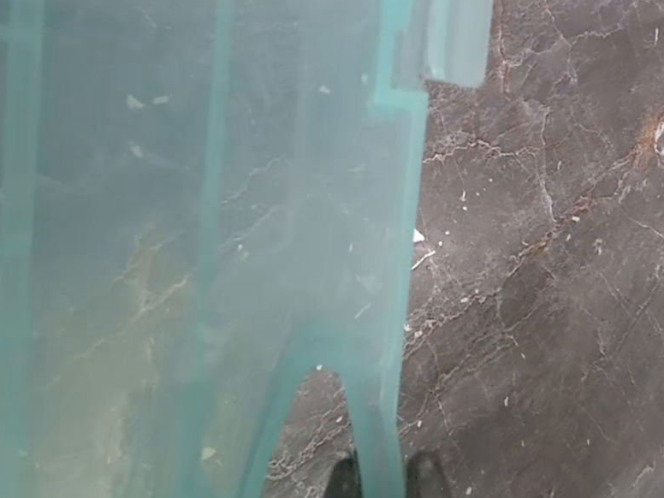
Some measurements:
The 3D distance between pixel (186, 36) and pixel (49, 465) comes to 0.094 m.
Taking pixel (186, 36) as the reference, pixel (222, 475) is farther away by 0.031 m.
The vector from pixel (208, 11) to pixel (101, 246) has a length of 0.054 m.
A straight line from pixel (483, 242) to pixel (222, 475) would be 0.099 m long.
